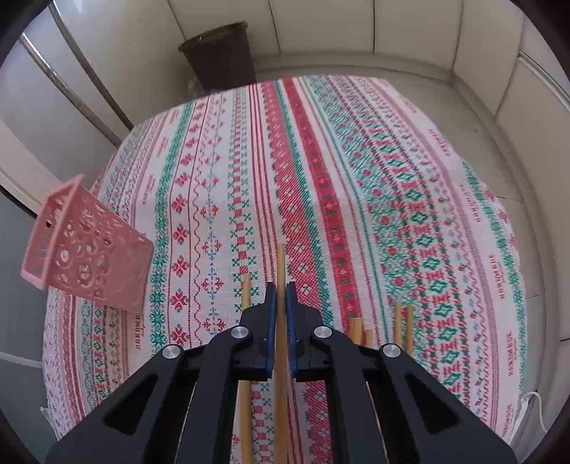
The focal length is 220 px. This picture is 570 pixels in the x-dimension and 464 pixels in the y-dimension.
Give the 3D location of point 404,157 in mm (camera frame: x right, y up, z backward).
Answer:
(111, 70, -166)

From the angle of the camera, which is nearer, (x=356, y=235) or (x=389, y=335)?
(x=389, y=335)

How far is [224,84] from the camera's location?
62.9cm

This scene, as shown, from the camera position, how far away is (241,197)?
0.17 meters

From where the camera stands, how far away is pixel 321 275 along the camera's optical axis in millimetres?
146

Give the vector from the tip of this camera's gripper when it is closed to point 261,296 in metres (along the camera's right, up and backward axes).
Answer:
(-0.015, -0.005, -0.017)

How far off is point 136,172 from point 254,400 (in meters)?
0.28

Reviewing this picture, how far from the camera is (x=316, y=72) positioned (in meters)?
0.74

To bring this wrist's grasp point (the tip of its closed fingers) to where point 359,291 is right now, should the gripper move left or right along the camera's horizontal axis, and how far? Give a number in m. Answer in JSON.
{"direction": "right", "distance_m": 0.051}

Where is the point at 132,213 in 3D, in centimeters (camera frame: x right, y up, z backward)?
(-16.2, 2.5, -20.0)

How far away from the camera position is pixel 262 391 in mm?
119

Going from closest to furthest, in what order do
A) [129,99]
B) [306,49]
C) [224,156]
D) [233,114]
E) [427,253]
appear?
1. [427,253]
2. [224,156]
3. [233,114]
4. [129,99]
5. [306,49]

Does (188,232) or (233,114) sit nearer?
(188,232)

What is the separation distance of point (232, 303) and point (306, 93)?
0.25 meters

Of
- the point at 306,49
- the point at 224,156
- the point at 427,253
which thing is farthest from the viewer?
the point at 306,49

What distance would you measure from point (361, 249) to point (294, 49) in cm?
97.5

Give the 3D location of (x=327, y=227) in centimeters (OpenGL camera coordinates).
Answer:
(3.3, 0.6, -15.5)

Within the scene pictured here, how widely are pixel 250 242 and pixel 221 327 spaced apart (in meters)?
0.07

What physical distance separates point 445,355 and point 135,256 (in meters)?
0.25

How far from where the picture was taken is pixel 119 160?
0.875ft

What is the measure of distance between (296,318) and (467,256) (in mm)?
149

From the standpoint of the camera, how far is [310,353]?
2.81 inches

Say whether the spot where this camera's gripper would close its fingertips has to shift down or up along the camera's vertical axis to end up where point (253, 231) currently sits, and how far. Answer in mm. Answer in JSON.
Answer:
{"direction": "up", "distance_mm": 40}

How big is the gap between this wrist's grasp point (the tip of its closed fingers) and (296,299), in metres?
0.03

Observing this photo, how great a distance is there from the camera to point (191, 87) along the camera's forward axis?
64.3cm

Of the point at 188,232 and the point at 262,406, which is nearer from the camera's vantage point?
the point at 262,406

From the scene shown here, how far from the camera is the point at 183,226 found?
18.0 cm
